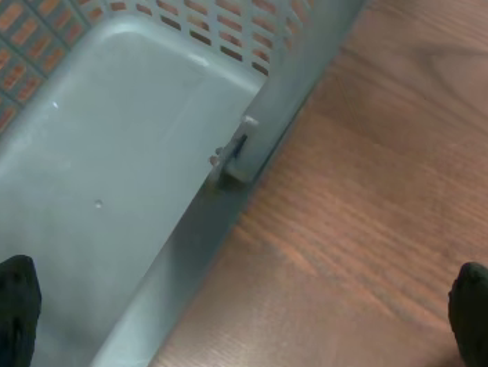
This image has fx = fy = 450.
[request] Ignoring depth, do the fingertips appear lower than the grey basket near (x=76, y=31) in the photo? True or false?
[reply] true
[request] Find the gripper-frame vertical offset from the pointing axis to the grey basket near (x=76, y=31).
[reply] down: 1.5 inches
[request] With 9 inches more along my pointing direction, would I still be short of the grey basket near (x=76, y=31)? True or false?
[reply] true
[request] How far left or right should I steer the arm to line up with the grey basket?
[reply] left: 6.9 inches
